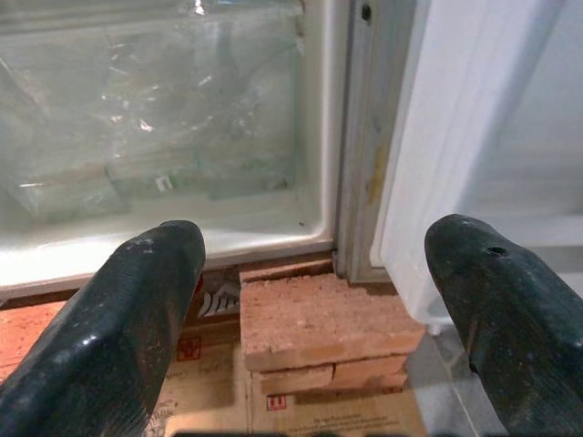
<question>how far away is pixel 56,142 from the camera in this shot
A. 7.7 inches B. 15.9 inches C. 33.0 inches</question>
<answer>B</answer>
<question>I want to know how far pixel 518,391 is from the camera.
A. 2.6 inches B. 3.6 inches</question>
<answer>A</answer>
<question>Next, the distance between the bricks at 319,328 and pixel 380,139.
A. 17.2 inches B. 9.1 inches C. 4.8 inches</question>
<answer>B</answer>
